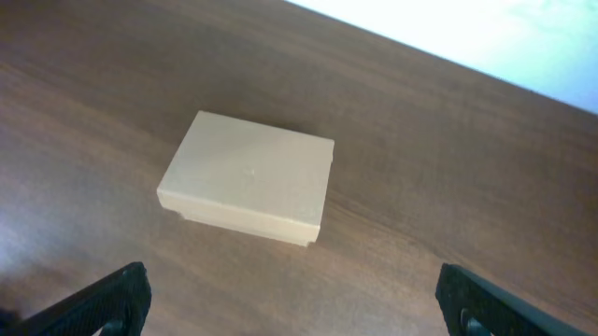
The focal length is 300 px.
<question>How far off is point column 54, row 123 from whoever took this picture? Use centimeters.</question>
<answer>51.6 centimeters</answer>
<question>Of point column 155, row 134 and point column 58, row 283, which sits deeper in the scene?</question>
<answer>point column 155, row 134</answer>
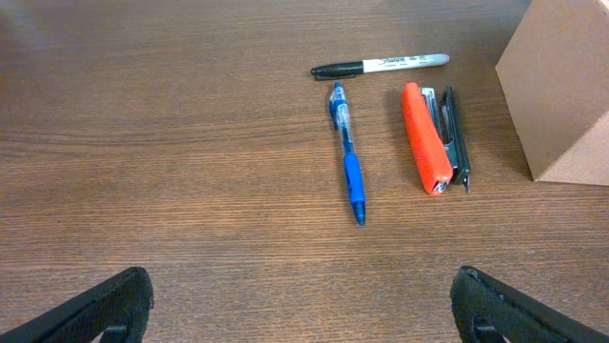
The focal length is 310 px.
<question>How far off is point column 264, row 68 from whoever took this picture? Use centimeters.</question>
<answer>32.3 centimeters</answer>
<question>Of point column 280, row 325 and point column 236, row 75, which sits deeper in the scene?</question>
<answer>point column 236, row 75</answer>
